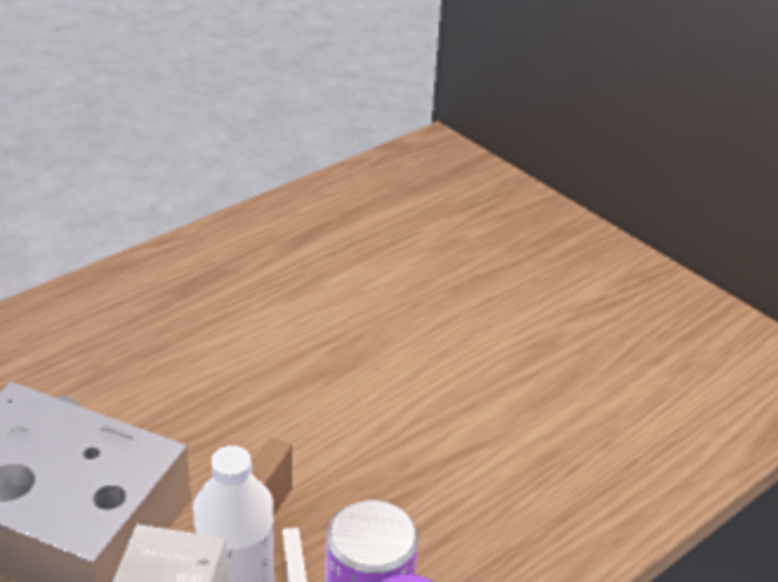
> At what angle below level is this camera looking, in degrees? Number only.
38
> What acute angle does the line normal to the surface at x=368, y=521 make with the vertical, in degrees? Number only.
0
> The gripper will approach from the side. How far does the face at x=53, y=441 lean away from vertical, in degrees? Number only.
90
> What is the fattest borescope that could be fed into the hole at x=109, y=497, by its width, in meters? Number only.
0.03
